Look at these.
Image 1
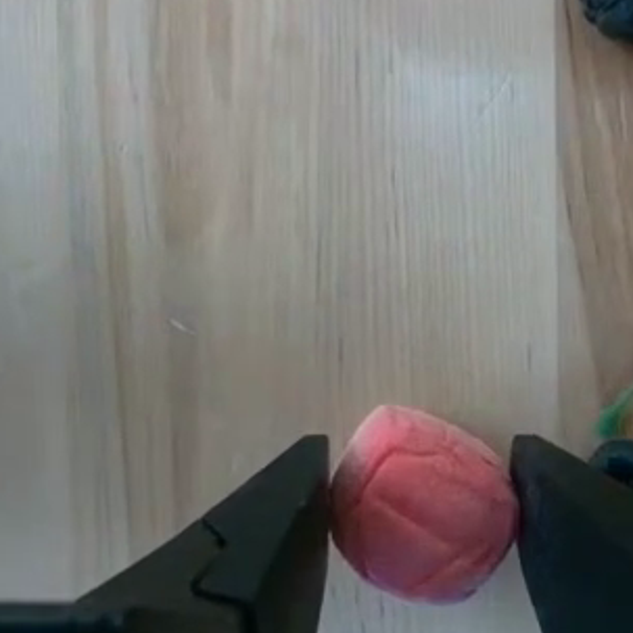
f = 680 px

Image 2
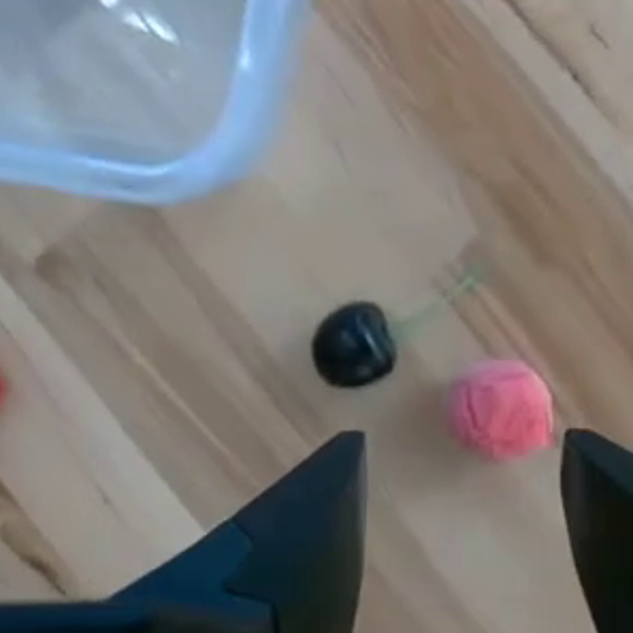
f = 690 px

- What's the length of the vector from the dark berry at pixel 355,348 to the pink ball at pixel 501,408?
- 0.045 m or so.
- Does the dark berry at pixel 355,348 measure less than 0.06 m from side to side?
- Yes
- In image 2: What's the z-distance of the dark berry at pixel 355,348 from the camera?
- The dark berry at pixel 355,348 sits about 0.199 m away.
